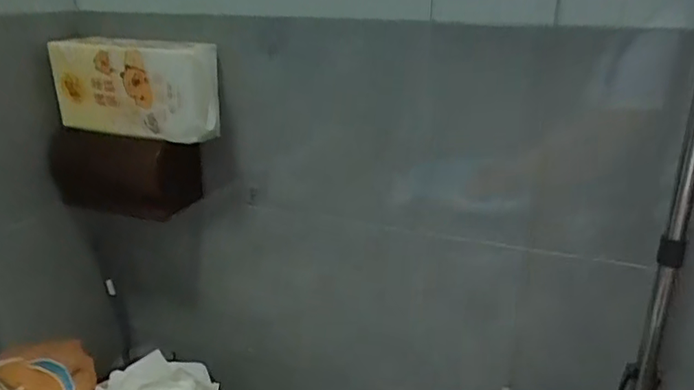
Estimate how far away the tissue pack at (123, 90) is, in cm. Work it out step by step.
Opposite edges: (54, 85), (219, 95)
True size ≈ 24.6 cm
Size in the image = sqrt((219 - 54)^2 + (95 - 85)^2) = 165 px
Focal length ≈ 540 px
Depth = focal length * true size / size in the image = 540 * 24.6 / 165 = 80.5 cm
